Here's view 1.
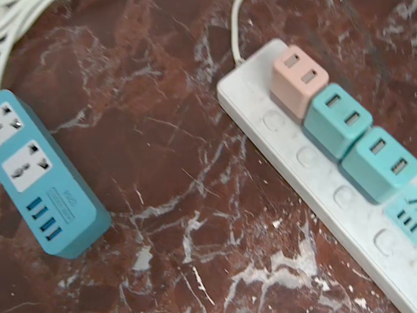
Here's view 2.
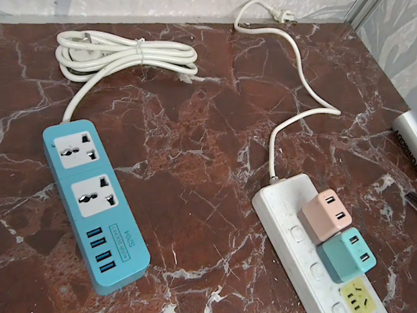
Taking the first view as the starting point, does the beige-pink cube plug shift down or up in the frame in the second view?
Down
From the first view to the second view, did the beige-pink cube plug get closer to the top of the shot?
No
